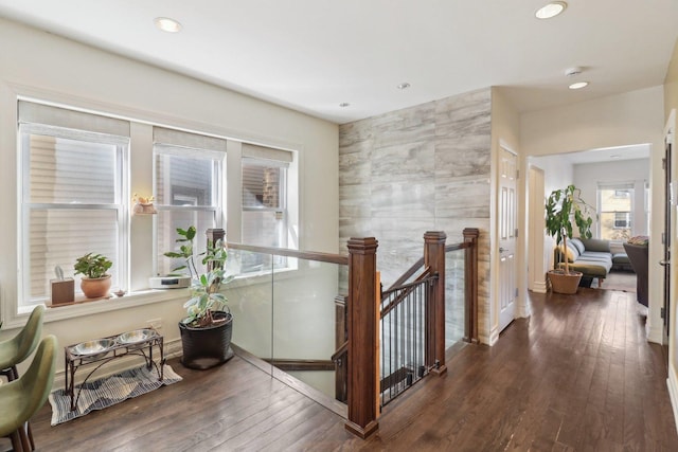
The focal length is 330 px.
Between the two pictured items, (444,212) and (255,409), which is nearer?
(255,409)

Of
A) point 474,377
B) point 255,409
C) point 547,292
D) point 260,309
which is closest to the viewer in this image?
point 255,409

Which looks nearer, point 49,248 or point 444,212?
point 49,248

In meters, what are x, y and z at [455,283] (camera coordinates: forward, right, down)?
(3.49, 1.24, 0.61)

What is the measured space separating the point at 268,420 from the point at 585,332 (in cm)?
354

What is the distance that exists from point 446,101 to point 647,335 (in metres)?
3.27

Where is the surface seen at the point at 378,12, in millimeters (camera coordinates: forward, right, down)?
(2143, 261, -1406)

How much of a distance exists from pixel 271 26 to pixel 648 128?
390cm

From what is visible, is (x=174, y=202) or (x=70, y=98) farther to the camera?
(x=174, y=202)

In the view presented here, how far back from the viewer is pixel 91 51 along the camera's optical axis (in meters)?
2.61

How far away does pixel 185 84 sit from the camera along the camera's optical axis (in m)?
3.14

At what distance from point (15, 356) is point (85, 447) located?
2.24 ft

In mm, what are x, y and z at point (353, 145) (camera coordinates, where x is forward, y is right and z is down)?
(4648, 204, -1148)

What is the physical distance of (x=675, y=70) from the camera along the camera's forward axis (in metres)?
2.52

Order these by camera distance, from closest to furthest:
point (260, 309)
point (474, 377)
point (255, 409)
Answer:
1. point (255, 409)
2. point (474, 377)
3. point (260, 309)

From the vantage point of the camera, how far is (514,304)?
4.13 m

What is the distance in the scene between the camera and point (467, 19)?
2.21m

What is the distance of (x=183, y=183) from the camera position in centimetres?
335

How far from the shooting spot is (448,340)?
359cm

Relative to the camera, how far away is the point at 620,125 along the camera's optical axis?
3557mm

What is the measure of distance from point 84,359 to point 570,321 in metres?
5.01

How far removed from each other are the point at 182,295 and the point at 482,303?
3.04 meters

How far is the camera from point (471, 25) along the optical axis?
89.7 inches
